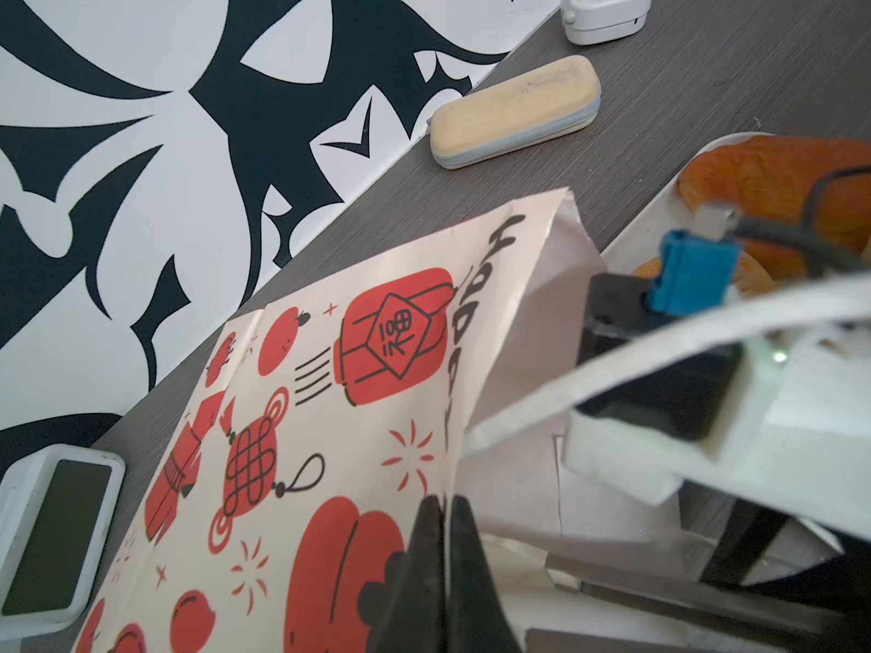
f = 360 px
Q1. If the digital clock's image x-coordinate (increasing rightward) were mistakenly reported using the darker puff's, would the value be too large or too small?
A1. too large

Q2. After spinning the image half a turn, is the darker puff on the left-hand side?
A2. yes

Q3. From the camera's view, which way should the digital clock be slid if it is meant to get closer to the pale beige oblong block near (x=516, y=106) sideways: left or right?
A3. right

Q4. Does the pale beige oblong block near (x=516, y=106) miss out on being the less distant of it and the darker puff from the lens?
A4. yes

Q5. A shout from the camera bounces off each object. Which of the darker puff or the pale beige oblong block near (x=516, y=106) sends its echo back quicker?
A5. the darker puff

